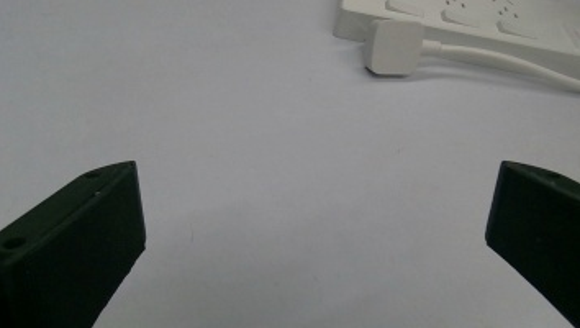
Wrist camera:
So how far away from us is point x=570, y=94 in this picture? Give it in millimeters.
About 274 mm

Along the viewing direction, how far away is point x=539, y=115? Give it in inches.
About 10 in

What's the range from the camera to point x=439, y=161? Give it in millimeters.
About 213 mm

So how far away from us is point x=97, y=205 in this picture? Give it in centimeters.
About 7 cm

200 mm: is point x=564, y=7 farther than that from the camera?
Yep

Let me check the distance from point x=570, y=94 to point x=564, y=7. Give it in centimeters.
About 10 cm

